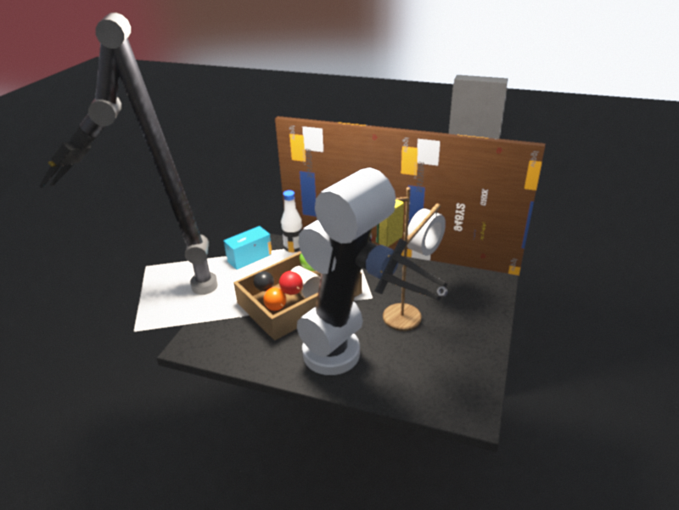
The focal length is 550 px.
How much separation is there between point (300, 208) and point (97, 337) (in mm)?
1306

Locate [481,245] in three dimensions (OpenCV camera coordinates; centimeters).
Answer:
(48.4, -3.3, 185.7)

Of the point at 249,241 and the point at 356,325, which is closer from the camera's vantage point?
the point at 356,325

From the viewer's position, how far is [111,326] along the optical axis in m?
2.67

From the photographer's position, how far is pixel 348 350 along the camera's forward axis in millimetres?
1340

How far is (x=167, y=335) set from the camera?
261.0cm

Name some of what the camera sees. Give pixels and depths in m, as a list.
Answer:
- ball (263, 281): 1.493 m
- bottle (290, 225): 1.626 m
- box (248, 247): 1.669 m

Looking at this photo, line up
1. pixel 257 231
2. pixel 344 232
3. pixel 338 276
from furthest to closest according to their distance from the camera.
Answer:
pixel 257 231
pixel 338 276
pixel 344 232

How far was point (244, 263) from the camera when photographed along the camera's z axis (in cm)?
168.6

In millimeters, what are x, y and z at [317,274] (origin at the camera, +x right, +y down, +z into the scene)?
(-65, 58, 1651)

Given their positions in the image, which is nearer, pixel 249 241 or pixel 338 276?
pixel 338 276

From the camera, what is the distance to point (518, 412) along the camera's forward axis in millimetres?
2185

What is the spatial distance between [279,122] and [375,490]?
52.00 inches

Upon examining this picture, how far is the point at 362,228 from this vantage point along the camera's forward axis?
1.02 m

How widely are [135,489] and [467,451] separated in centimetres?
121.8

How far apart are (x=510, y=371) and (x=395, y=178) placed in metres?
1.08

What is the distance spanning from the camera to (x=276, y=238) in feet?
5.99

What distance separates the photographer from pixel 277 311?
4.971 ft
